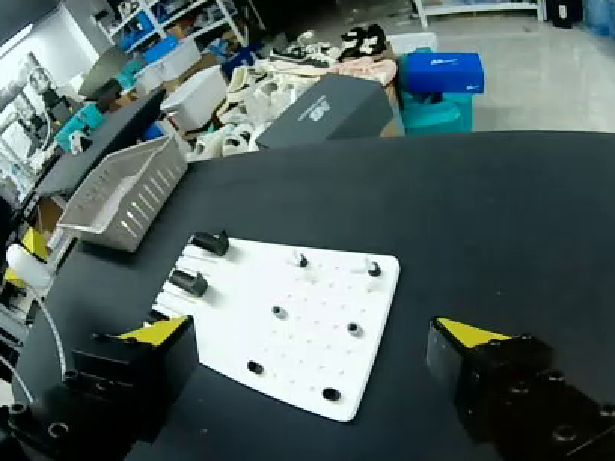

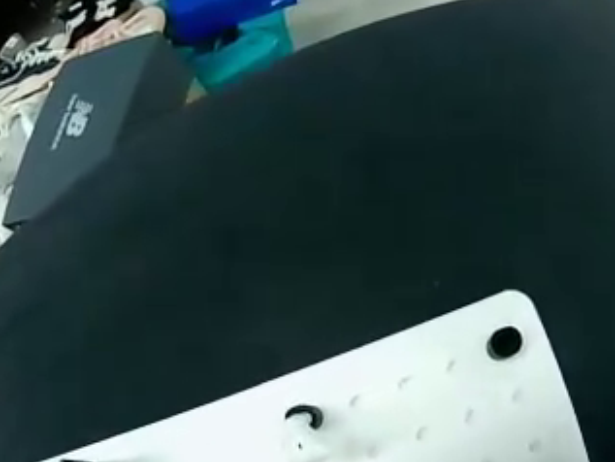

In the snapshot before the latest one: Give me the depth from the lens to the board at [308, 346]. 273mm
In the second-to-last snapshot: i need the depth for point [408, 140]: 392mm
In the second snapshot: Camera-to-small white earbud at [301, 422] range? 134mm
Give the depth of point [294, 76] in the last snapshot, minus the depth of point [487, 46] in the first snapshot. -1556mm
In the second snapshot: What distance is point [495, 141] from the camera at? 186mm
